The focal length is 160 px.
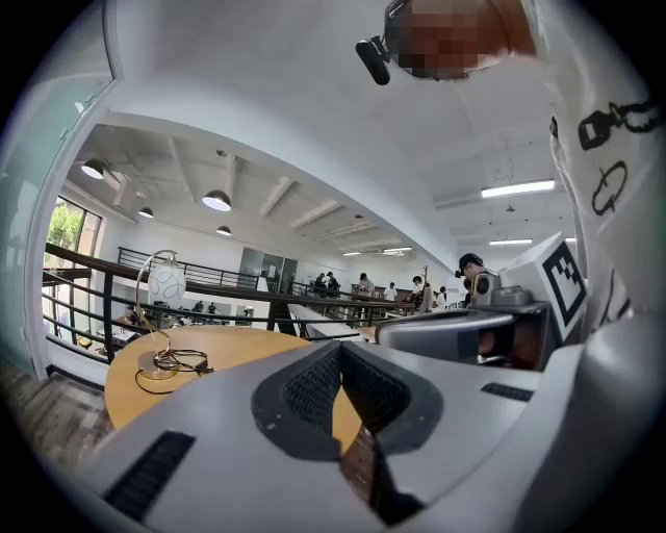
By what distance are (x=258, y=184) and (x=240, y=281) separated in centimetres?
372.2

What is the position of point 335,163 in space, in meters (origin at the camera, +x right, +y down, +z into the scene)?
(0.008, -1.181, 1.623)

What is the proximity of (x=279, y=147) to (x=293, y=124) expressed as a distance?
39.9 centimetres

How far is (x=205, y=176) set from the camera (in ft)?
10.830

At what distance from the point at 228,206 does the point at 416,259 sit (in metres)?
6.080

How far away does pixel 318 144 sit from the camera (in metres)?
1.483

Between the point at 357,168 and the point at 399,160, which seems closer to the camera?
the point at 357,168

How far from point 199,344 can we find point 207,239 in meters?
5.989

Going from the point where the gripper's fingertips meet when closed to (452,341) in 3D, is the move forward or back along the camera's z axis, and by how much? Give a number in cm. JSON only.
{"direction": "back", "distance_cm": 2.7}

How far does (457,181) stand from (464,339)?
12.706 ft

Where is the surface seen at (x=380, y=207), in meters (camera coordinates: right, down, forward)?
(0.636, -0.822, 2.079)

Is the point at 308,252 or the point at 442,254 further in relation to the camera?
the point at 308,252

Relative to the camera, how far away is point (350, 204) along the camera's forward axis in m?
1.896

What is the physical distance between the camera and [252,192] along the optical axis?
4.316 metres

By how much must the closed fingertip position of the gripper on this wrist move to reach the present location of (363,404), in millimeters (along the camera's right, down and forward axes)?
(10, 33, -31)

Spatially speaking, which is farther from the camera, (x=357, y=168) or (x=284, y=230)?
(x=284, y=230)

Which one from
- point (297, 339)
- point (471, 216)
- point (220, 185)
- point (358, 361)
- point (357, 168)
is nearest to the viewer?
point (358, 361)

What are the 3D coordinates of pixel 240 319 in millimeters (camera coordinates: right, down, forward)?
(-754, 425, 1115)

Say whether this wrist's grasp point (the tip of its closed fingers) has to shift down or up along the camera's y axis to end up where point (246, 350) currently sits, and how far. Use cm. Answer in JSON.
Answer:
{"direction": "down", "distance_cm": 36.3}

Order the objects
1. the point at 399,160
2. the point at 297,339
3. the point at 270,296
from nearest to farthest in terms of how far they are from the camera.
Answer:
the point at 297,339 → the point at 270,296 → the point at 399,160

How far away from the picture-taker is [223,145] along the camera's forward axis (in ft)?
3.266

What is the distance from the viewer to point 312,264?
6699 mm

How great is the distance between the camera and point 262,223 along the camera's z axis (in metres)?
5.927

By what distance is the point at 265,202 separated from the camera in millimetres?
4916

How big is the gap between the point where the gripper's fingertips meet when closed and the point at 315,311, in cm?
560.1

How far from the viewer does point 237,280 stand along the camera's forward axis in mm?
5562

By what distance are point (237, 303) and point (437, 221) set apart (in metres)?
7.037
